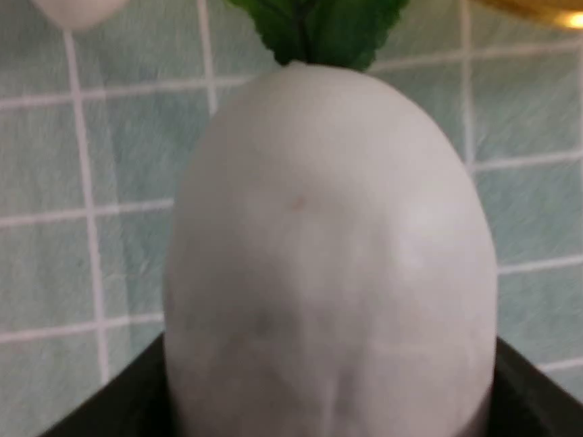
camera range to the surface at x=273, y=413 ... 0.08 m
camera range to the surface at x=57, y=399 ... 0.23 m
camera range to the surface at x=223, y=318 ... 0.08 m
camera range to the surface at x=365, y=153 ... 0.08 m
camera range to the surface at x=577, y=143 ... 0.24 m
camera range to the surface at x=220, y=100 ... 0.23 m
